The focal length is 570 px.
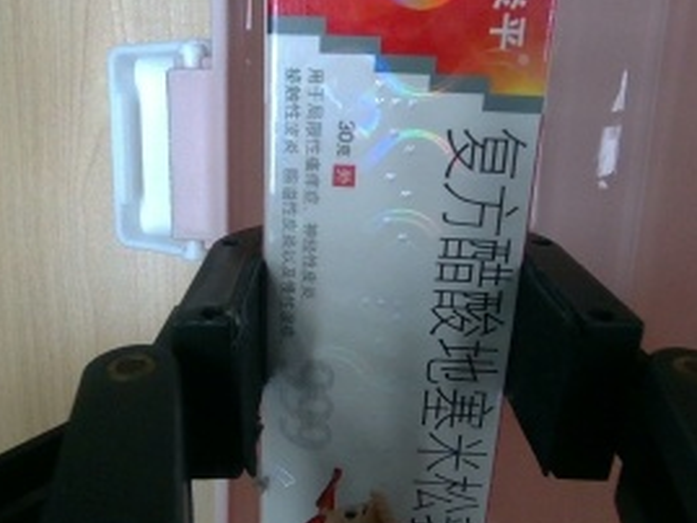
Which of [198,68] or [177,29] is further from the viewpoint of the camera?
[177,29]

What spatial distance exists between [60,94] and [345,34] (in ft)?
0.65

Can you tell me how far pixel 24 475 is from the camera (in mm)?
63

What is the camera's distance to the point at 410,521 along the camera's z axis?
0.09 meters

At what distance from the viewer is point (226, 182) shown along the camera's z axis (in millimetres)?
111

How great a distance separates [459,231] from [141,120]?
3.24 inches

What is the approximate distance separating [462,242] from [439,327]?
0.01m

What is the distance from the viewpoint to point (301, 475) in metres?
0.09

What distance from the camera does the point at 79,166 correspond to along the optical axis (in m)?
0.23

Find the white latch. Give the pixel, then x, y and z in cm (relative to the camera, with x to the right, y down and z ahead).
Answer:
(154, 151), at (-4.3, -2.5, 12.3)

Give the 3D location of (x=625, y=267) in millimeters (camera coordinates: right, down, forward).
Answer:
(114, 2, 236)

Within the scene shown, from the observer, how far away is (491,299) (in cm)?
7.8

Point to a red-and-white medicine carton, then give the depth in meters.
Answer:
(397, 198), 0.074 meters

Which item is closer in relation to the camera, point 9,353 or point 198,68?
point 198,68

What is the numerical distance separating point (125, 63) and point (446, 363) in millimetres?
96

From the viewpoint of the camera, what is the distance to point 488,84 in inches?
2.72

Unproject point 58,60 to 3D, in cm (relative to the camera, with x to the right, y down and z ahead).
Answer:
(-11.7, -8.1, 22.0)

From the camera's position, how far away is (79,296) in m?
0.24

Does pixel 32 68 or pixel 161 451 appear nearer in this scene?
pixel 161 451
